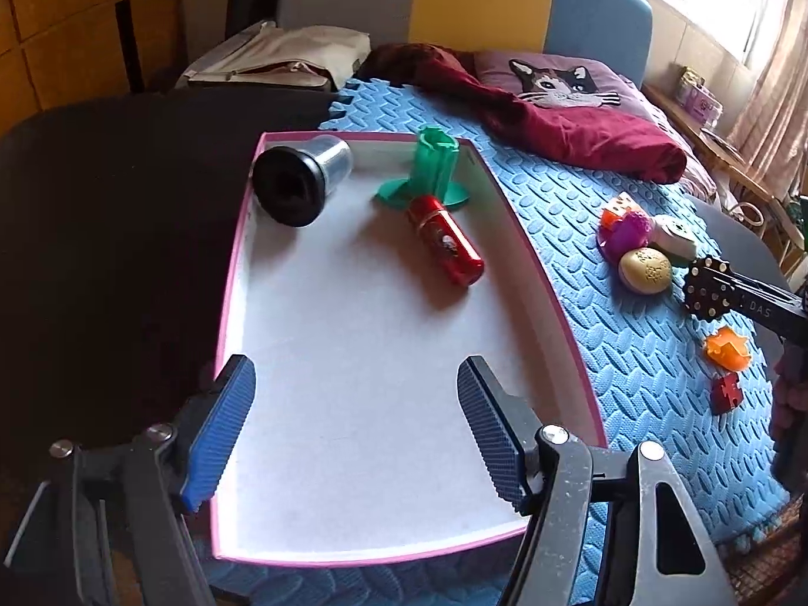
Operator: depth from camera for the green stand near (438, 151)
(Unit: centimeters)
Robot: 24.3
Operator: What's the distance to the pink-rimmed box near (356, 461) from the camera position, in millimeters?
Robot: 159
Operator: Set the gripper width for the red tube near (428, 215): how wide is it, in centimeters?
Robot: 2.5
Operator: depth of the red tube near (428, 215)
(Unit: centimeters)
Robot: 24.5
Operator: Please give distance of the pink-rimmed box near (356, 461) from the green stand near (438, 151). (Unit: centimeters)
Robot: 20.4
